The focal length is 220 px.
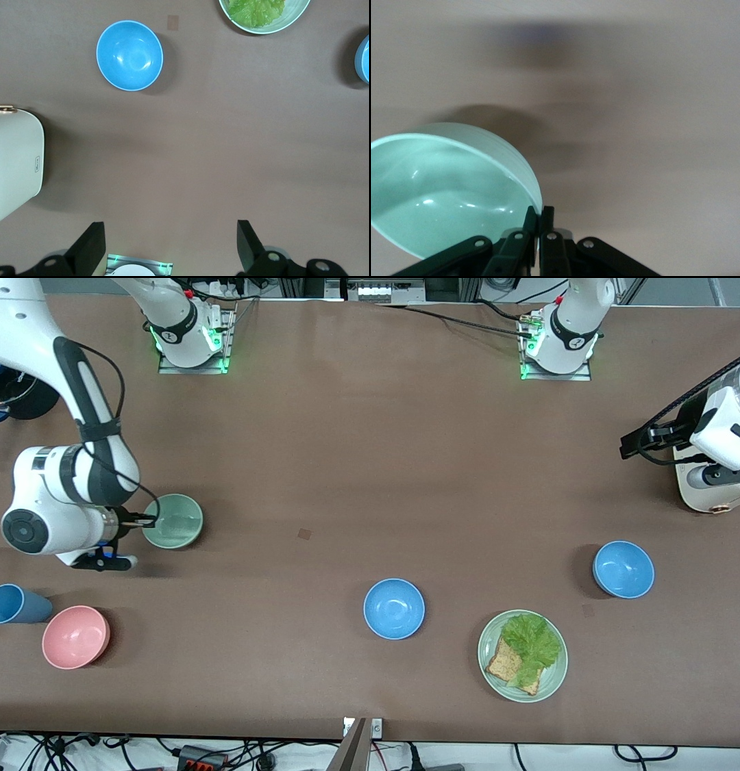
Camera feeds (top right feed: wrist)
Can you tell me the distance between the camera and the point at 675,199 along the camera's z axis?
257 mm

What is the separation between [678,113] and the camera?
0.674 ft

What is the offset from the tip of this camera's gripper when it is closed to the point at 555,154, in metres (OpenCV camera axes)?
(0.009, -0.044, 0.058)

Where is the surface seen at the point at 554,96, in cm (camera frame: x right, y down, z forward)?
(-0.2, -3.7, 19.3)

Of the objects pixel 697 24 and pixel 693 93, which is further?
pixel 693 93

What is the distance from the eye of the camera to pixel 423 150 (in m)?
0.173

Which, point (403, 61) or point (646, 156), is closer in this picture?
point (403, 61)

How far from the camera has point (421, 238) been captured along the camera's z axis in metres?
0.174

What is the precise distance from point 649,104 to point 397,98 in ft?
0.724

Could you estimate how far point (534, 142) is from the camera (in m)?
0.214

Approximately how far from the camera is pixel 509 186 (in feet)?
0.655

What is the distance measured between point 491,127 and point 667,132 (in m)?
0.168

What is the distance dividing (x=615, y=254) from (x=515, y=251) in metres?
0.046

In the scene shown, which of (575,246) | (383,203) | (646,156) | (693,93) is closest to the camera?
(575,246)

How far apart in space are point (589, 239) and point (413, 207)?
14.6 cm

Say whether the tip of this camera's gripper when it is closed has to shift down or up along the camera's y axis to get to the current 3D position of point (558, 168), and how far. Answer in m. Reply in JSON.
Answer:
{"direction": "up", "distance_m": 0.030}

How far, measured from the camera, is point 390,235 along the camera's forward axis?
15.9cm

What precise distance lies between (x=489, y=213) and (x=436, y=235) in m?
0.045

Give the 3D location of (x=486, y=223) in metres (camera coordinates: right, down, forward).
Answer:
(-0.064, 0.077, 0.201)

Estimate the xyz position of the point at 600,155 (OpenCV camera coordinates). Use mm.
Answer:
(43, 17, 224)

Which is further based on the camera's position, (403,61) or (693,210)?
(693,210)

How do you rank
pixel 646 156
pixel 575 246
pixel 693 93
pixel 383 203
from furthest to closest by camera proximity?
pixel 646 156 → pixel 693 93 → pixel 383 203 → pixel 575 246

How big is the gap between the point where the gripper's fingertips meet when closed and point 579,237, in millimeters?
141

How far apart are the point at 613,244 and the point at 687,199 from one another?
10.9 centimetres

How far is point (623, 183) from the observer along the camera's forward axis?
243 mm

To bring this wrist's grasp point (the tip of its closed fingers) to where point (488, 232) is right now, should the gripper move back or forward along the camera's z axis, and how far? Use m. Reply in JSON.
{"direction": "forward", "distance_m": 0.034}

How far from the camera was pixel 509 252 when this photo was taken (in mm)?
103
